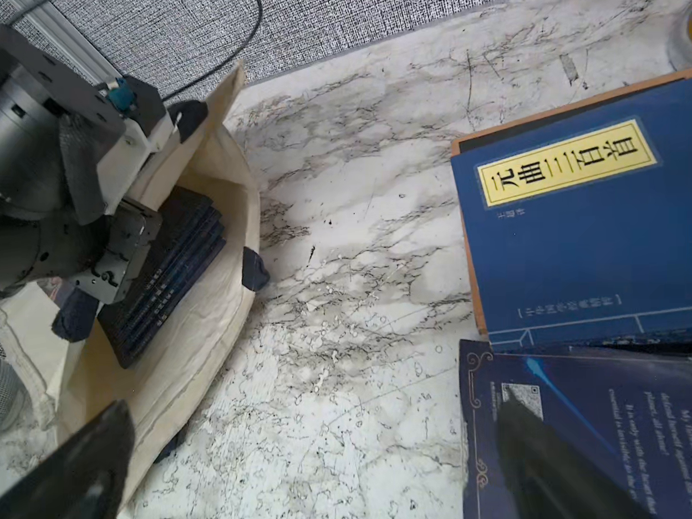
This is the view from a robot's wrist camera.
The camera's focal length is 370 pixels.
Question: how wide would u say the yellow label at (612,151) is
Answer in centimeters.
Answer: about 2.9 cm

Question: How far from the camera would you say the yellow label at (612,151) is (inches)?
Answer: about 9.0 in

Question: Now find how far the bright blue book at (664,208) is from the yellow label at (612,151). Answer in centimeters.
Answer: about 4.2 cm

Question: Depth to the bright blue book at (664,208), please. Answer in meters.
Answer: about 0.204 m

